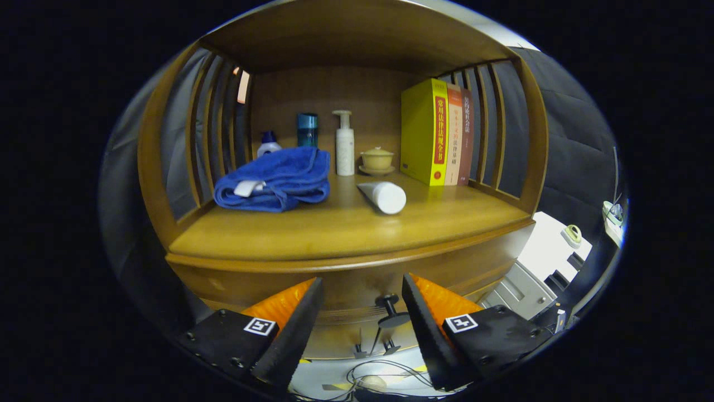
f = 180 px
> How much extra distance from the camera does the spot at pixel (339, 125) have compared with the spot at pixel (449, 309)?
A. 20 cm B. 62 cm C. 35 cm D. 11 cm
C
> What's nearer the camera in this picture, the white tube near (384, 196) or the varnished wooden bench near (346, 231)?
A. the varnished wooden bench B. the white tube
A
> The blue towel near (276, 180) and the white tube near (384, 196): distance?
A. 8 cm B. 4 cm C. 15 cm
C
